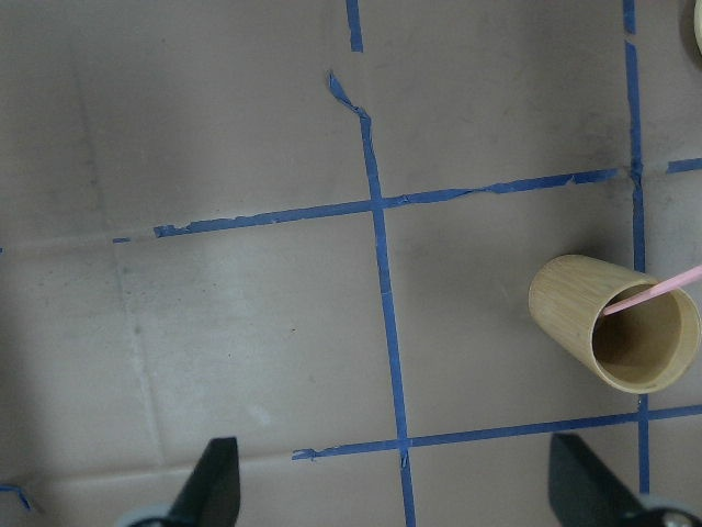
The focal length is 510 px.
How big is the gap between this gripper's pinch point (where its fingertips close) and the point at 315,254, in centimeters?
32.8

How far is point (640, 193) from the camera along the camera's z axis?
464 millimetres

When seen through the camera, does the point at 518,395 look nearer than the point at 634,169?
No

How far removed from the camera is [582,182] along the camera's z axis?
463 millimetres

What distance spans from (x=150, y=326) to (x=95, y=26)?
0.276 metres

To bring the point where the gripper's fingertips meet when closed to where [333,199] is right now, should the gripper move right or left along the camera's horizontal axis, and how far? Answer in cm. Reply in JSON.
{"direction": "left", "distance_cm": 3.3}

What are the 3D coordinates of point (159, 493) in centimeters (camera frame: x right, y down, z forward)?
(-20.4, 24.0, 52.0)

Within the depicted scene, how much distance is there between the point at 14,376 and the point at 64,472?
0.366ft

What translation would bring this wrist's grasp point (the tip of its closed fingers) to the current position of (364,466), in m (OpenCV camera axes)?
(-0.004, 0.148, 0.352)

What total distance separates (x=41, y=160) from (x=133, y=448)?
0.293 meters

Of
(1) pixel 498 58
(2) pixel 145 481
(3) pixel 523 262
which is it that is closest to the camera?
(1) pixel 498 58

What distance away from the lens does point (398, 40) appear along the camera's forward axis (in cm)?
44.4

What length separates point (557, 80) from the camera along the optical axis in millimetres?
449

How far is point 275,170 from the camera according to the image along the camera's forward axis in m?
0.464

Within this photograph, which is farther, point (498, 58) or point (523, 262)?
point (523, 262)

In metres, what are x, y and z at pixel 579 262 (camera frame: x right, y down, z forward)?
(0.191, 0.002, 0.436)

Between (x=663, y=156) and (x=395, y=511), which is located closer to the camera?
(x=663, y=156)

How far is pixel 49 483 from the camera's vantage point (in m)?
0.520

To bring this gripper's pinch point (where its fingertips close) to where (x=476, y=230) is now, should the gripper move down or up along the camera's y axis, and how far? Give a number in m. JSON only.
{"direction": "up", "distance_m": 0.088}

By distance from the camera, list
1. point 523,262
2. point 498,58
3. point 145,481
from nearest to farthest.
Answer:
point 498,58, point 523,262, point 145,481

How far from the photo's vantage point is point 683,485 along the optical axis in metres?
0.512

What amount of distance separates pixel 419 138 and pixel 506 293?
0.546 ft

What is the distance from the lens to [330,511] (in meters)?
0.521

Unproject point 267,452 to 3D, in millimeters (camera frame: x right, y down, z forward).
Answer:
(-91, 194, 511)

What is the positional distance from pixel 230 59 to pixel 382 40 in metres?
0.135

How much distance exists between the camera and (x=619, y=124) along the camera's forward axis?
454mm

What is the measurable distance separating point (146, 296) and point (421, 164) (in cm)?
28.9
